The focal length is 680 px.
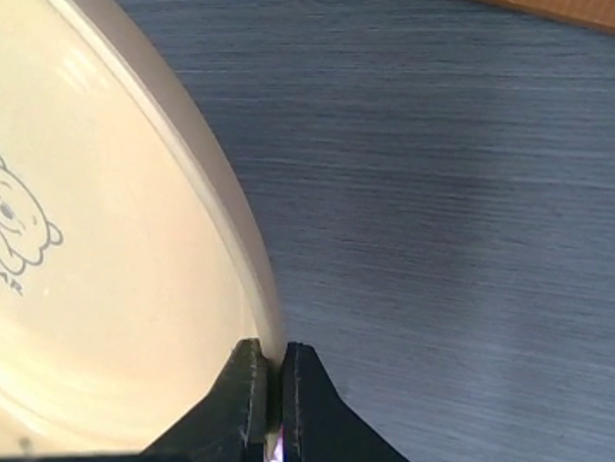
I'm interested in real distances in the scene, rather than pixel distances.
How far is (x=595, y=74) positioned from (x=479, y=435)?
0.182 metres

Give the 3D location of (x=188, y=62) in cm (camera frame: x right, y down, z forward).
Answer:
(-7.4, -10.3, 42.2)

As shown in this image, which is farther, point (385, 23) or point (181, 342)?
point (385, 23)

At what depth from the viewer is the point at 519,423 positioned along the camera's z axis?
1.059 feet

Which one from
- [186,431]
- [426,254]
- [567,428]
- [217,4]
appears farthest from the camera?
[217,4]

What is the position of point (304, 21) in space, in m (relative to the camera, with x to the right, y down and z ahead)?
(-0.002, -0.118, 0.390)

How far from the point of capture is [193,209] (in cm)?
13.8

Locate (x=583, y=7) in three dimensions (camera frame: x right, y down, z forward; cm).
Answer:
(12.2, -9.9, 30.6)

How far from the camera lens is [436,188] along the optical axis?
0.350m

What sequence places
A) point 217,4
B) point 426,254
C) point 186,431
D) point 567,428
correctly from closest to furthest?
point 186,431
point 567,428
point 426,254
point 217,4

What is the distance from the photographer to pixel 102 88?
133mm

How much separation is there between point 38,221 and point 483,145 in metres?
0.236

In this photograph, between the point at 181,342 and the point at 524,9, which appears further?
the point at 524,9

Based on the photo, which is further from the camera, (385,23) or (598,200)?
(385,23)

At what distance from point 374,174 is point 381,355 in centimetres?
9.6

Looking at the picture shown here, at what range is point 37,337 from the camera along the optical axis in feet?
0.647

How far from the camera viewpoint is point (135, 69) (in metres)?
0.102

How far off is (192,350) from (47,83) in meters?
0.070

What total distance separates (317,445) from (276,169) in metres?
0.312

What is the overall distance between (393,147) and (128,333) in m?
0.220

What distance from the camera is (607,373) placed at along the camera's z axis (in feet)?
1.015

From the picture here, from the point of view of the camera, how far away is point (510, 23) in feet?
1.123

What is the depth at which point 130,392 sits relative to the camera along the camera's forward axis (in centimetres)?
18.7
